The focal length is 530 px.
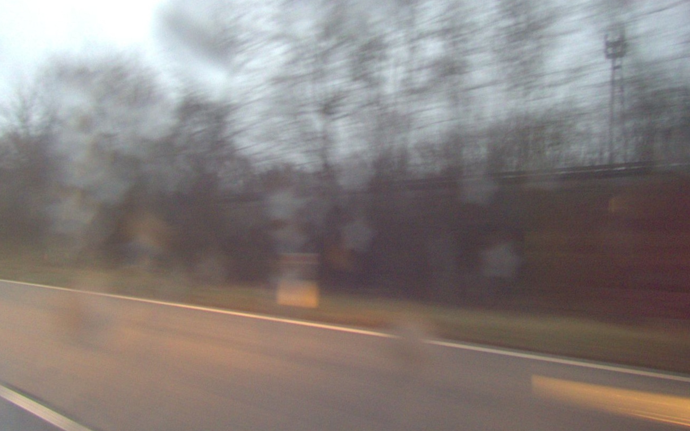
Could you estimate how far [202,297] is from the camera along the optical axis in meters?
10.3

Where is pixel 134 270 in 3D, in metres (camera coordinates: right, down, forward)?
(-7.18, 1.82, 17.72)

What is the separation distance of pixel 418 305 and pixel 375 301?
1.35 metres

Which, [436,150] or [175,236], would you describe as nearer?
[436,150]

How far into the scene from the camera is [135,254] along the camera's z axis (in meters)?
19.7

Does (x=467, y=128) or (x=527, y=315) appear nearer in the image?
(x=527, y=315)

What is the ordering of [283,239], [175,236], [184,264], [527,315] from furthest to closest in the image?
[175,236] > [184,264] > [283,239] > [527,315]

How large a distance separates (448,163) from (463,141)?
3.15ft

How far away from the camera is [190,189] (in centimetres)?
1917

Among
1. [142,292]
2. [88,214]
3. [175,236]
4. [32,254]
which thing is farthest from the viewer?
[88,214]

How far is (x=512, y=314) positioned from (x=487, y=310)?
3.92 ft

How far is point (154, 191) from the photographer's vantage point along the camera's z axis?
21814 mm

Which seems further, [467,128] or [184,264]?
[184,264]

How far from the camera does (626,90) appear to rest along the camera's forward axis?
14400 mm

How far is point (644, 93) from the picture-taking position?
13.4 meters

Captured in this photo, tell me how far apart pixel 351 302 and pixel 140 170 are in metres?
17.6

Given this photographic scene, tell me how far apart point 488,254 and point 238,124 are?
15.6 metres

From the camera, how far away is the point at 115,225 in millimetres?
24273

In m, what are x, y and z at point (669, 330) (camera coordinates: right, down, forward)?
(4.80, 1.66, 8.05)

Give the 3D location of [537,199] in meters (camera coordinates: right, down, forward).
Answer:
(4.03, -0.33, 11.28)

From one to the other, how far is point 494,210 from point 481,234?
616mm

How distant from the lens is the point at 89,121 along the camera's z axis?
2061 centimetres

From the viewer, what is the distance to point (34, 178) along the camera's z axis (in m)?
28.9
